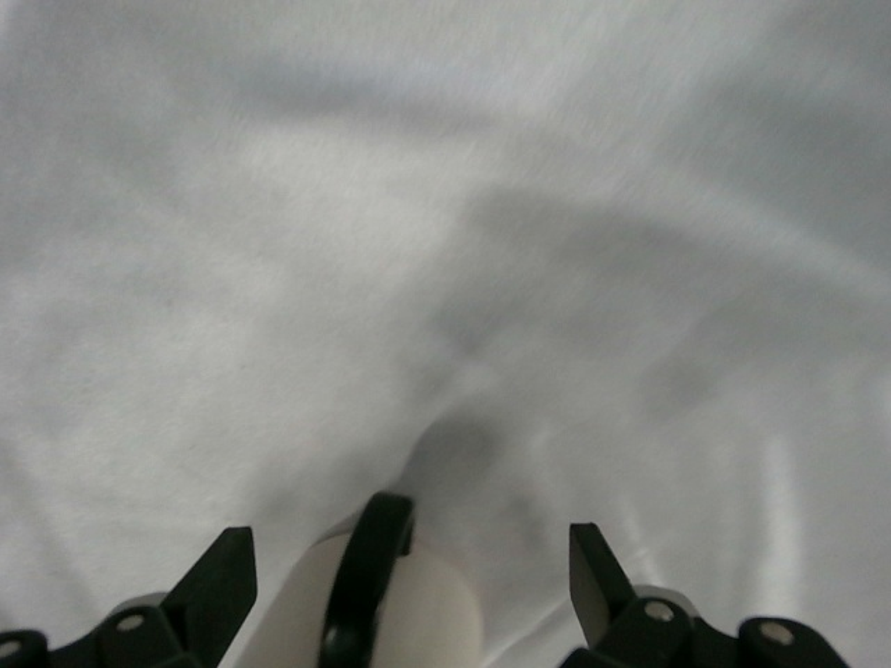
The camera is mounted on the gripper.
Input: how far is the cloth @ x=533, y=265 in front of gripper along the direction its pointing
Output: 3.4 cm
Input: Move the end effector until it points at the cloth — how far in each direction, sideways and vertical?
Output: right: 4.1 cm / up: 8.1 cm
